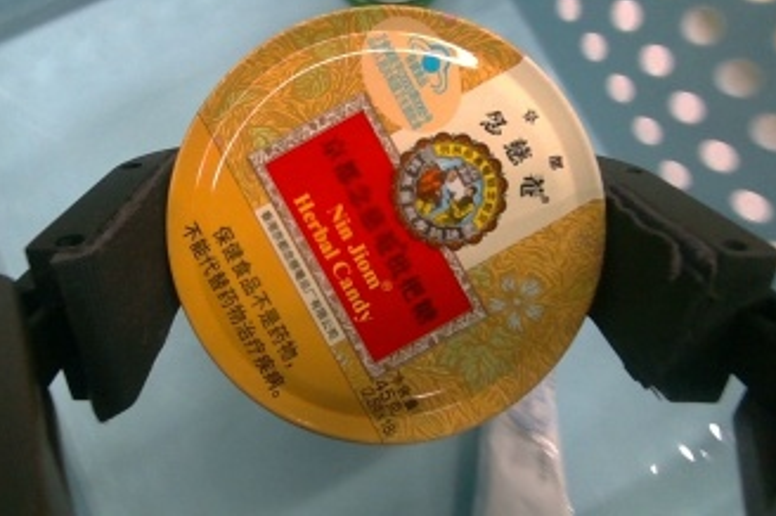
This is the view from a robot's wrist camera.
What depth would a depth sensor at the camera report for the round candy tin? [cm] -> ~7.3 cm
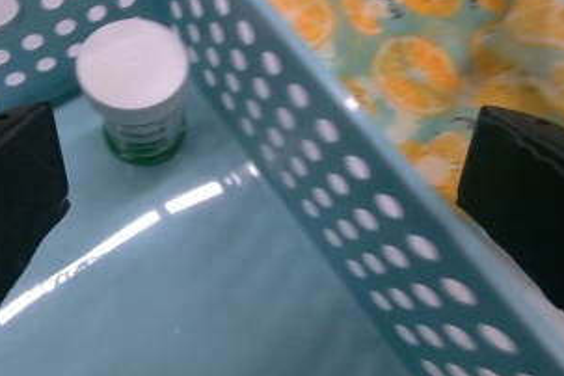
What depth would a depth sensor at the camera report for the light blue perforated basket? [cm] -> ~12.2 cm
